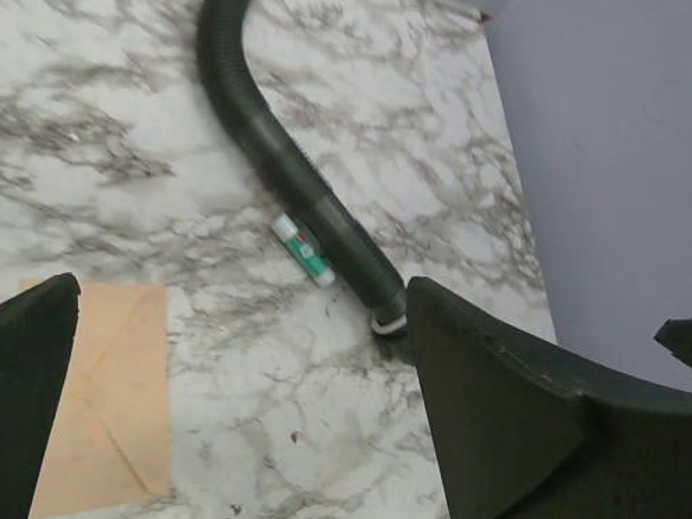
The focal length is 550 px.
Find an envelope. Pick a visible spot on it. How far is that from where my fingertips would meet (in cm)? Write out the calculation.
Where the fingertips would meet: at (242, 289), depth: about 14.9 cm
Envelope: at (116, 394), depth: about 41.2 cm
Ahead = object depth - fingertip depth = 41.2 - 14.9 = 26.3 cm
Right of the fingertips: about -10.7 cm
Down from the fingertips: about 11.3 cm
Distance = sqrt(ahead^2 + right^2 + down^2) = sqrt(26.3^2 + (-10.7)^2 + 11.3^2) = 30.6 cm
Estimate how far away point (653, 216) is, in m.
0.687
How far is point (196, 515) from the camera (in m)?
0.420
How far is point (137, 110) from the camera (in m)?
0.492
